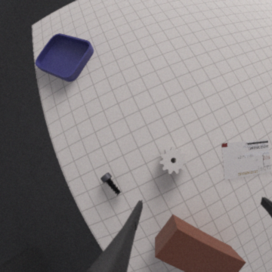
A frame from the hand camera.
Input: which one closer to camera, the block at (194, 249) or the tray at (65, 57)?
Output: the block
Input: which one closer to camera, the surface at (147, 109) or the gear at (178, 162)?
Output: the gear at (178, 162)
Input: which one closer to camera, the bolt at (110, 183) or the surface at (15, 153)?
Output: the bolt at (110, 183)
Input: which one closer to camera, the surface at (156, 232) or the surface at (55, 174)?
Output: the surface at (156, 232)
Input: distance camera the surface at (147, 116)
Output: 25.1cm
Input: What distance is the surface at (144, 172) from the camera at?
Output: 24.0cm
